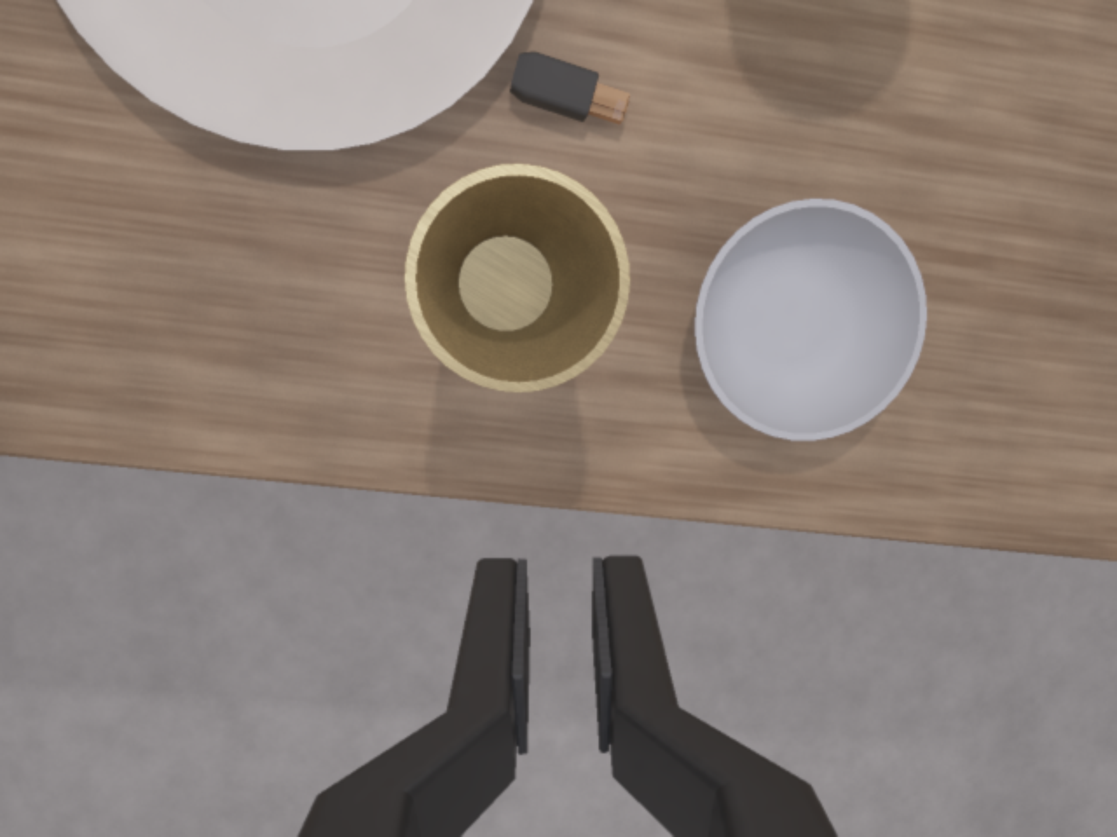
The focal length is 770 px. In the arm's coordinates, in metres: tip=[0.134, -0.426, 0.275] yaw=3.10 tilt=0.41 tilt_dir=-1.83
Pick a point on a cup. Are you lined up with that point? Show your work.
Cup: at (517, 278)
Where the gripper would land: (508, 404)
Error right in the picture ≈ 0.006 m
Error up in the picture ≈ 0.056 m
Picture right, in the arm's axes = (cos(yaw), sin(yaw)) = (cos(3.10), sin(3.10)) = (-0.999, 0.042)
Picture up, in the arm's axes = (-sin(yaw), cos(yaw)) = (-0.042, -0.999)
Move = error right * picture right + error up * picture up = 0.006 * (-0.999, 0.042) + 0.056 * (-0.042, -0.999) = (-0.008, -0.056) m
Target = tip + move = (0.134, -0.426) + (-0.008, -0.056) = (0.126, -0.482) m
Length of the move = sqrt((-0.008)^2 + (-0.056)^2) = 0.057 m
Lined up (within 0.02 m)? 0.057 >= 0.02, so no
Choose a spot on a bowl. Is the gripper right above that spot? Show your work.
Bowl: at (810, 319)
Where the gripper would land: (508, 404)
Error right in the picture ≈ 0.139 m
Error up in the picture ≈ 0.035 m
Picture right, in the arm's axes = (cos(yaw), sin(yaw)) = (cos(3.10), sin(3.10)) = (-0.999, 0.042)
Picture up, in the arm's axes = (-sin(yaw), cos(yaw)) = (-0.042, -0.999)
Move = error right * picture right + error up * picture up = 0.139 * (-0.999, 0.042) + 0.035 * (-0.042, -0.999) = (-0.140, -0.029) m
Target = tip + move = (0.134, -0.426) + (-0.140, -0.029) = (-0.006, -0.455) m
Length of the move = sqrt((-0.140)^2 + (-0.029)^2) = 0.143 m
Lined up (within 0.02 m)? 0.143 >= 0.02, so no
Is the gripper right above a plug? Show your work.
Plug: at (566, 89)
Where the gripper would land: (508, 404)
Error right in the picture ≈ 0.027 m
Error up in the picture ≈ 0.131 m
Picture right, in the arm's axes = (cos(yaw), sin(yaw)) = (cos(3.10), sin(3.10)) = (-0.999, 0.042)
Picture up, in the arm's axes = (-sin(yaw), cos(yaw)) = (-0.042, -0.999)
Move = error right * picture right + error up * picture up = 0.027 * (-0.999, 0.042) + 0.131 * (-0.042, -0.999) = (-0.032, -0.130) m
Target = tip + move = (0.134, -0.426) + (-0.032, -0.130) = (0.102, -0.556) m
Length of the move = sqrt((-0.032)^2 + (-0.130)^2) = 0.134 m
Lined up (within 0.02 m)? 0.134 >= 0.02, so no
